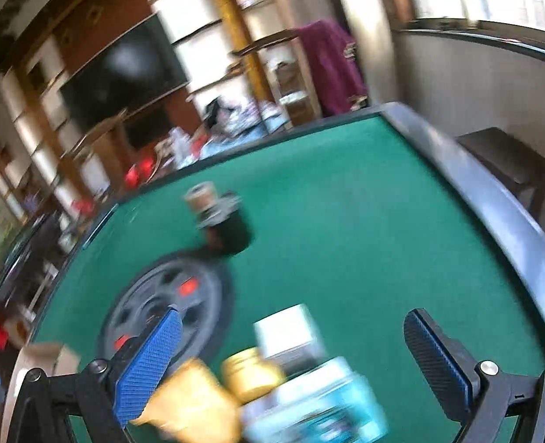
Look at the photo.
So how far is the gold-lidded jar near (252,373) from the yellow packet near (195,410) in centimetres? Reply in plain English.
The vector from the gold-lidded jar near (252,373) to the yellow packet near (195,410) has a length of 5.2cm.
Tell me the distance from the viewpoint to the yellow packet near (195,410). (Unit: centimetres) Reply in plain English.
The photo places the yellow packet near (195,410) at a depth of 14.7cm.
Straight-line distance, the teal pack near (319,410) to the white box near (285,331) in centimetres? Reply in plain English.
Between the teal pack near (319,410) and the white box near (285,331), the distance is 6.4cm.
